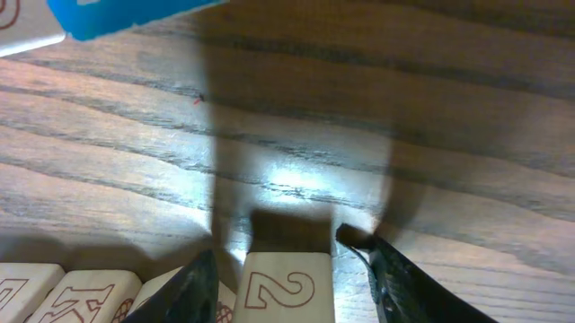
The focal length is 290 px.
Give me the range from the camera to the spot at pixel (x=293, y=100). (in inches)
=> 2.8
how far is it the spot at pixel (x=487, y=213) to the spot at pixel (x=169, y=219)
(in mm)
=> 98
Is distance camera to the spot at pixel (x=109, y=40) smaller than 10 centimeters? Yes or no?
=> Yes
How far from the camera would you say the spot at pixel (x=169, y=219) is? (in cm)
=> 9.6
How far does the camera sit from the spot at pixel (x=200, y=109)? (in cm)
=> 7.4
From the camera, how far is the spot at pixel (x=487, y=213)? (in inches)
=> 3.3
